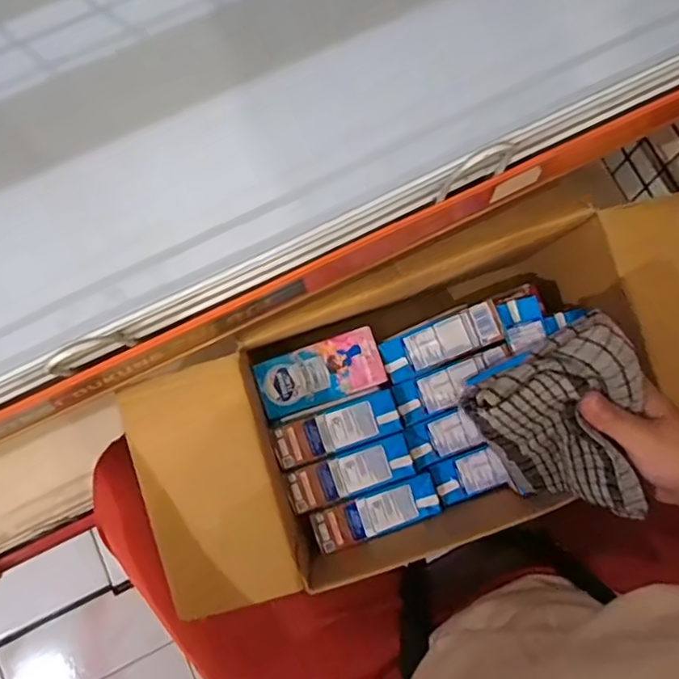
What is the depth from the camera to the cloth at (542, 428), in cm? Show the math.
Edge pixels: (592, 310), (593, 505)
True size across the line of sight ≈ 12.1 cm
Size in the image = √((593 - 592)² + (505 - 310)²) = 195 px
Focal length ≈ 580 px
Distance = focal length · true size / size in the image = 580 · 12.1 / 195 = 36.0 cm
